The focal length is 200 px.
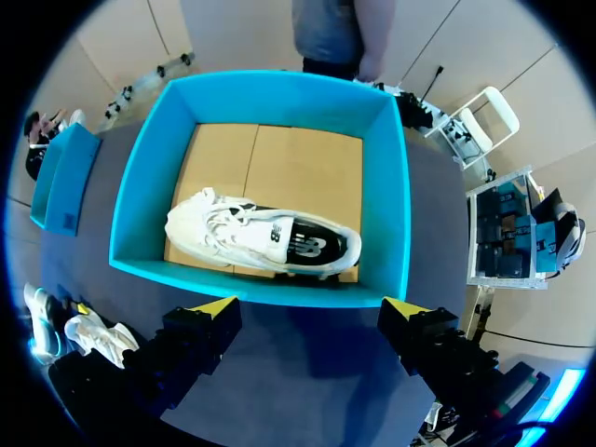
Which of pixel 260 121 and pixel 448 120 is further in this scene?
pixel 448 120

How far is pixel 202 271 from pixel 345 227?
0.214 metres

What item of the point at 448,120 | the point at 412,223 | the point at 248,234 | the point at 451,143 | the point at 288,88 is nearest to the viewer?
the point at 248,234

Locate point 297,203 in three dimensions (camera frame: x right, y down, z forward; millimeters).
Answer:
(-23, -43, 331)

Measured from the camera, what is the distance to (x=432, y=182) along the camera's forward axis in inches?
15.10

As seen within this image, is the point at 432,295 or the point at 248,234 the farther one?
the point at 432,295

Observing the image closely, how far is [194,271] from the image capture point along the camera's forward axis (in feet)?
0.797

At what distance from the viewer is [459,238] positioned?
1.239 feet

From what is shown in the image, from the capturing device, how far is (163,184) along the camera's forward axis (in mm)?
263

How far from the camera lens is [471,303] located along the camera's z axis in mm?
1185

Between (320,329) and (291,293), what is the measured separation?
0.155 m

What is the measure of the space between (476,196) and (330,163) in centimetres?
159.0

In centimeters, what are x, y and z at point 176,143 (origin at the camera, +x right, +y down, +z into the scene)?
(-24.8, -15.7, 27.4)

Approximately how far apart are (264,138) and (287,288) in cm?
27.4

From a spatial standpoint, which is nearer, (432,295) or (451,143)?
(432,295)

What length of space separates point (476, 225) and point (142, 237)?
6.007 feet

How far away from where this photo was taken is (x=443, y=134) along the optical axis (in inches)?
50.97

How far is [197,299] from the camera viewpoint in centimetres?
28.7

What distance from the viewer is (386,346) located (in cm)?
31.7

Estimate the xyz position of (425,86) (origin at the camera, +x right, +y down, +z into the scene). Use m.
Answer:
(1.001, -1.254, 1.159)

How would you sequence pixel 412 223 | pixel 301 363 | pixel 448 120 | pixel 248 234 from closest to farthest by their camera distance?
pixel 248 234 → pixel 301 363 → pixel 412 223 → pixel 448 120

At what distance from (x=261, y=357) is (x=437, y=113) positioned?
2.301 metres

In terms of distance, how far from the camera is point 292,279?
0.992 ft
